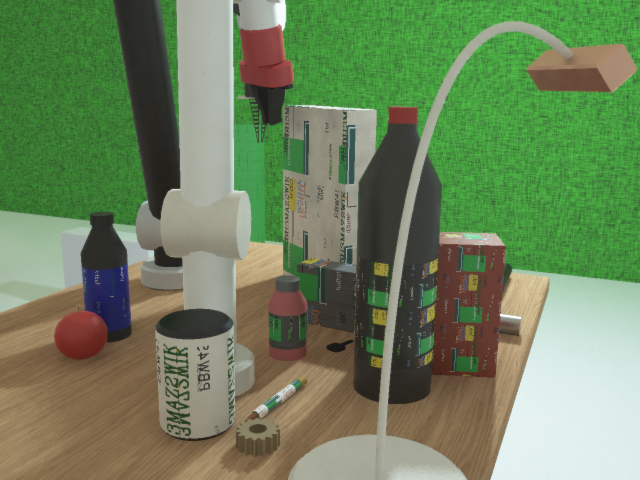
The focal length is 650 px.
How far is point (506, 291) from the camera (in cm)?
109.2
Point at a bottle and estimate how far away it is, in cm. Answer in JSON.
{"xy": [106, 276], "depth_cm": 83.6}
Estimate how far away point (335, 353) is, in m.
0.831
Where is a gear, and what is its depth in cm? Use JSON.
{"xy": [257, 437], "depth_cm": 59.8}
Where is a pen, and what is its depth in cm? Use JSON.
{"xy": [277, 398], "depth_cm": 68.9}
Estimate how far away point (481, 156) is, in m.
3.683
